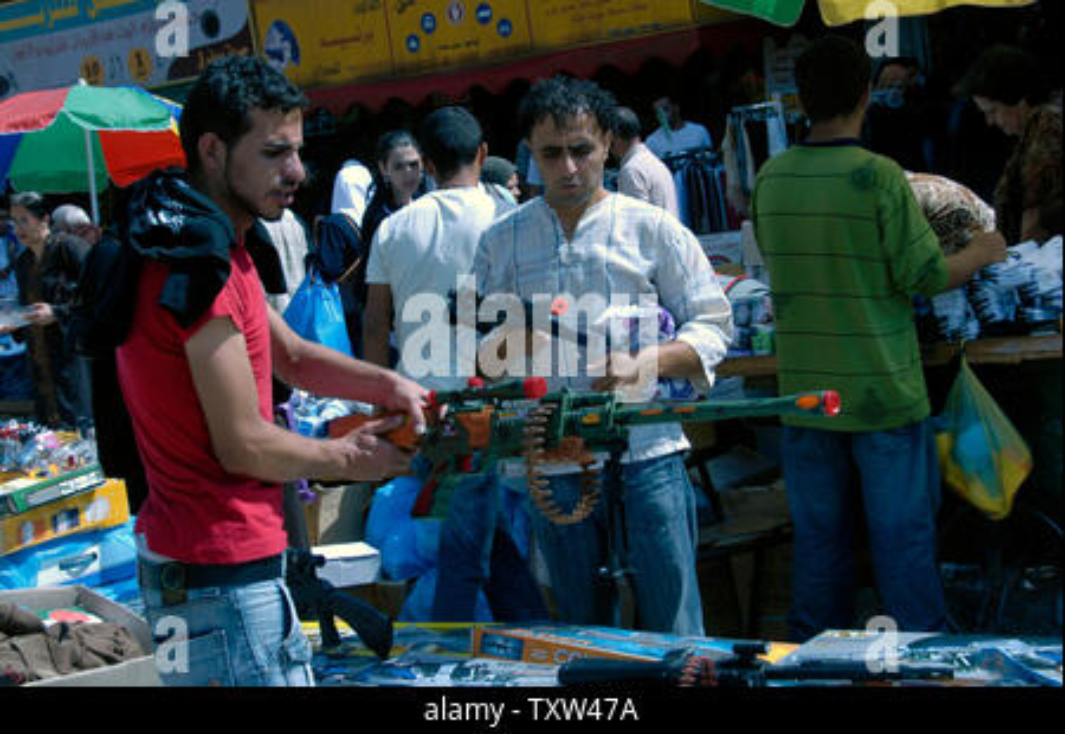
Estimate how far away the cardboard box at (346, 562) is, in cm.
421.5
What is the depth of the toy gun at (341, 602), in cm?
318.9
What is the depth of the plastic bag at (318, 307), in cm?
547.9
